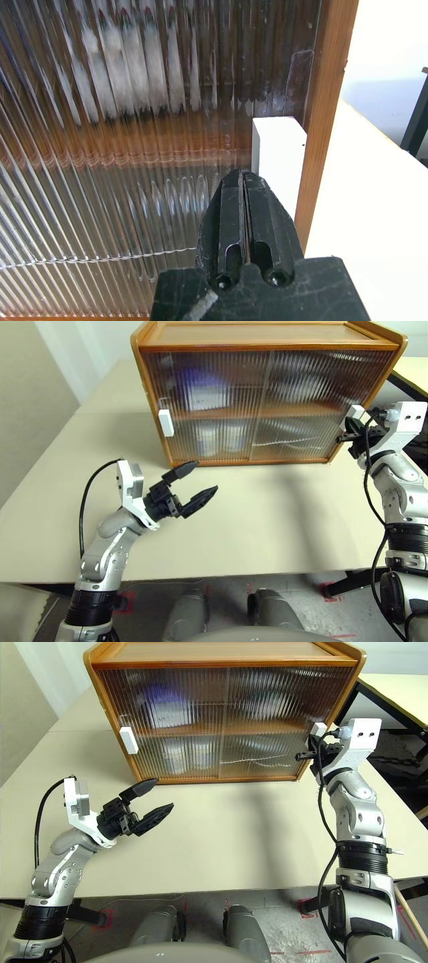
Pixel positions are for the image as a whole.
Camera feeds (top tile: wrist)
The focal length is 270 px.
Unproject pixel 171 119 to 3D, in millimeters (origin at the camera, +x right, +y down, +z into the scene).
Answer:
(-18, -18, 118)

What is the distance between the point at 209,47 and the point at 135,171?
6.9cm

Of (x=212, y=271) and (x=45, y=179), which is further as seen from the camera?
(x=45, y=179)

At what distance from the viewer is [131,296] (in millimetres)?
178

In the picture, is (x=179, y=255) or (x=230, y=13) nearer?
(x=230, y=13)

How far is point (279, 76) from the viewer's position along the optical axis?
10.2cm

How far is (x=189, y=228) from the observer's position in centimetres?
15.1

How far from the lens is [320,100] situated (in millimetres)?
108

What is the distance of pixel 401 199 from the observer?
288mm

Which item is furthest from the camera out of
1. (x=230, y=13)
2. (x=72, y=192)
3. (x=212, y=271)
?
(x=72, y=192)

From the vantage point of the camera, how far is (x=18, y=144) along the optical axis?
121 millimetres

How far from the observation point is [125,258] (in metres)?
0.16

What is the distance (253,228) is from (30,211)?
0.13 metres

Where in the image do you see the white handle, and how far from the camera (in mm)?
(278, 158), 105 mm

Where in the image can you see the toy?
[133,60]

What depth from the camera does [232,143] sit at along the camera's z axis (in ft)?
0.41

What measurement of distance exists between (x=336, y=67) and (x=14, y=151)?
14.9 cm

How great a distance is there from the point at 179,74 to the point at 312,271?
0.09m

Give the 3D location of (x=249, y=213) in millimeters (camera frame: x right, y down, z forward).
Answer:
(12, 17, 81)
